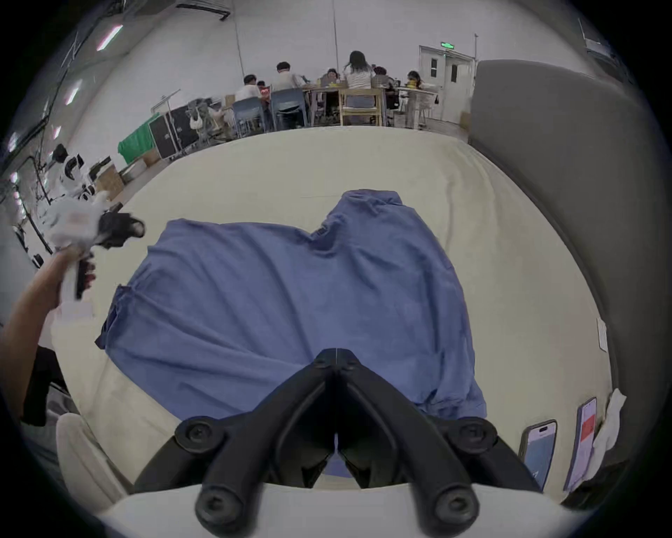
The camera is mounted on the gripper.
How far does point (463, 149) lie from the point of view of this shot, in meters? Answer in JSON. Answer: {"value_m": 0.682}
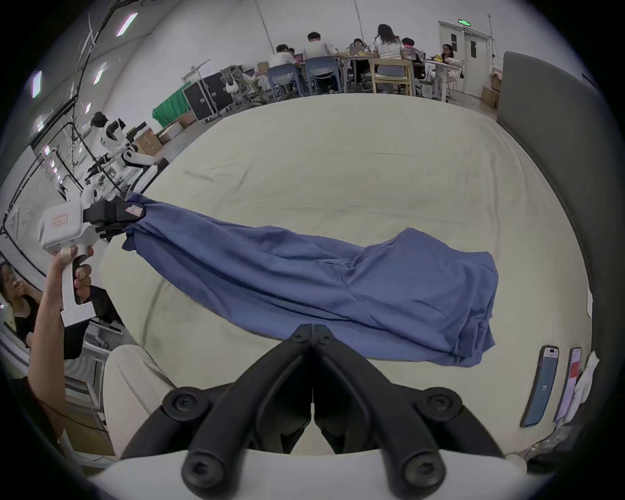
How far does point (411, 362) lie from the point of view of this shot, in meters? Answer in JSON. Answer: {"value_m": 0.189}
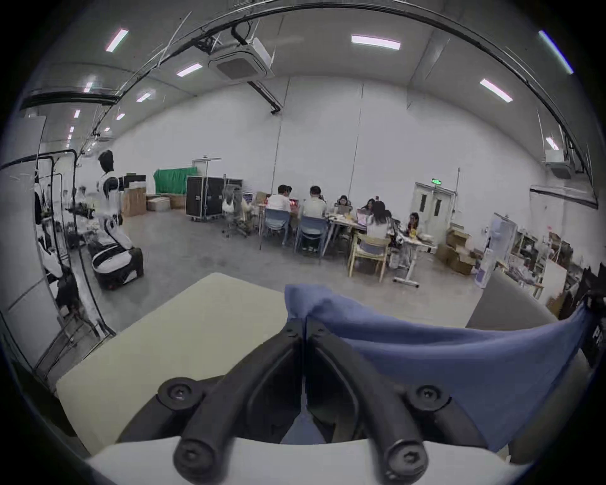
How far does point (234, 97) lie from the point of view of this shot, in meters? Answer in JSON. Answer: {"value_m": 5.245}
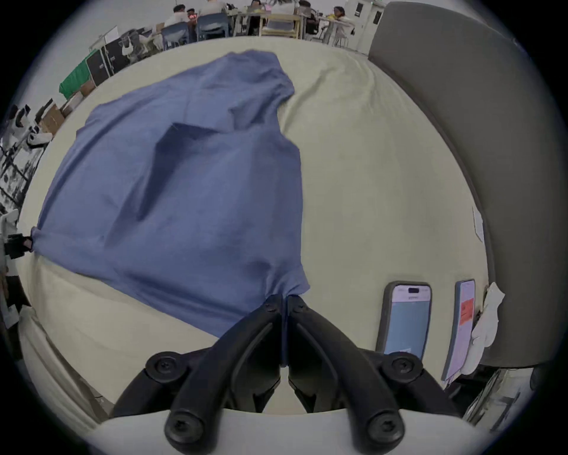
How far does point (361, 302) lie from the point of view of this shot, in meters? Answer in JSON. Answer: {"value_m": 0.137}
